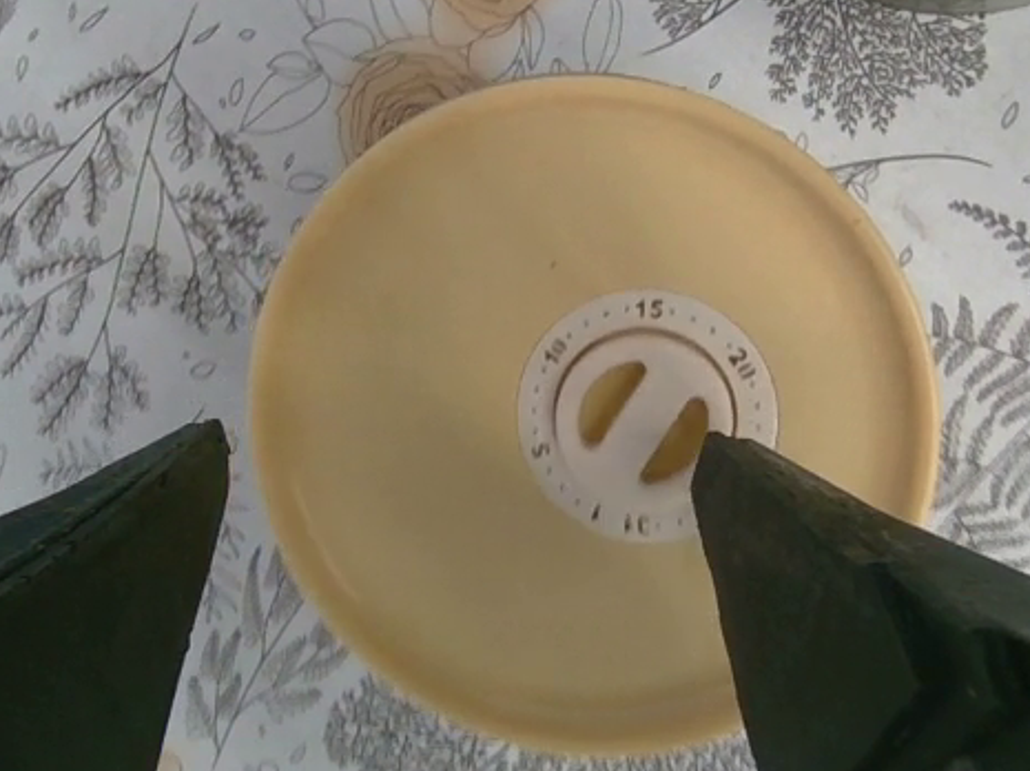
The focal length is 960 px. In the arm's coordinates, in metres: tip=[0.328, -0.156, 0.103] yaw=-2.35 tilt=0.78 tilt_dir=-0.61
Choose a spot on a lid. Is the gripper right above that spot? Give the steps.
Lid: pixel (585, 280)
Going straight down, the gripper lands at: (474, 437)
Error right in the picture ≈ 0.019 m
Error up in the picture ≈ 0.028 m
Picture right, in the arm's axes = (cos(yaw), sin(yaw)) = (cos(-2.35), sin(-2.35)) = (-0.703, -0.711)
Picture up, in the arm's axes = (-sin(yaw), cos(yaw)) = (0.711, -0.703)
Move = error right · picture right + error up · picture up = 0.019 · (-0.703, -0.711) + 0.028 · (0.711, -0.703) = (0.007, -0.033) m
Goal = tip + move = (0.328, -0.156) + (0.007, -0.033) = (0.335, -0.189) m
Length of the move = √(0.007² + (-0.033)²) = 0.034 m
Lined up (within 0.02 m)? 0.034 ≥ 0.02, so no
